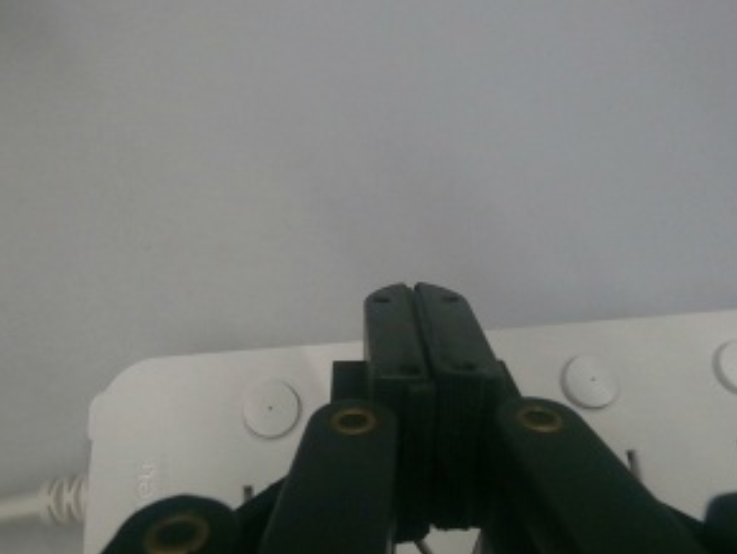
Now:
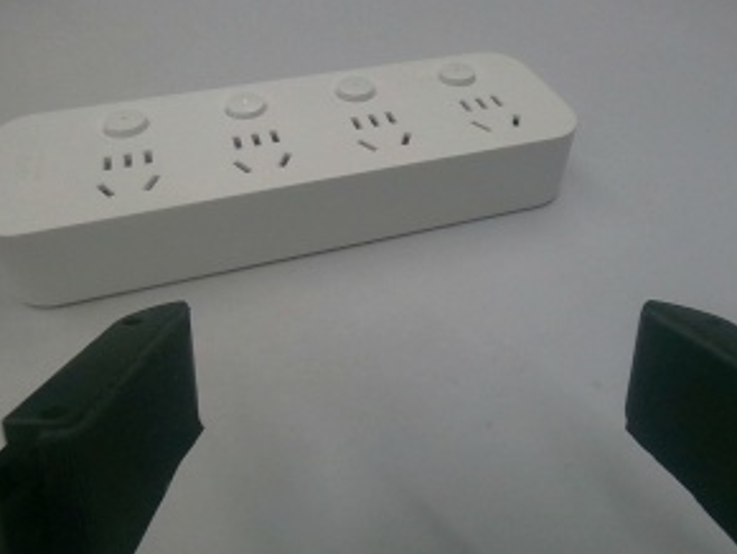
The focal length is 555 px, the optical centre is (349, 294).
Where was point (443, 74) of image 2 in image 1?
[722, 367]
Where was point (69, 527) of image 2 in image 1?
on the gripper
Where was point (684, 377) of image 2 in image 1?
on the gripper
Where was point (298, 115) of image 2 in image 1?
hidden
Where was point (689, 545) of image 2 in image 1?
out of view
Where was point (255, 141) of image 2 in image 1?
hidden
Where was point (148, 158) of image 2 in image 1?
hidden
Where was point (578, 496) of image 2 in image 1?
out of view
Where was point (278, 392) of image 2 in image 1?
out of view
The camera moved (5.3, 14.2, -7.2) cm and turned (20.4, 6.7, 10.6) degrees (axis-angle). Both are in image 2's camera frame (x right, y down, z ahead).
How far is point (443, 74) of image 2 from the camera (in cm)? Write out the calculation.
In image 1: (722, 367)
Lens distortion: small
With the camera's turn undone = (722, 367) rotated by (-20.4, -6.7, -10.6) degrees = (688, 503)
Parallax in y = 503 - 74 = 429 px
Pixels from centre = 503 - 294 = 209 px
Depth = (focal length * move down - pixels from centre * move ahead) / parallax = (555 * 14.2 - 209 * (-7.2)) / 429 = (7881 - (-1504.8)) / 429 = 9385.8 / 429 = 21.9 cm
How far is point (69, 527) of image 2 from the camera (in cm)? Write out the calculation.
In image 1: it moves with the camera, so can't triangulate
Estimated depth: about 6.2 cm
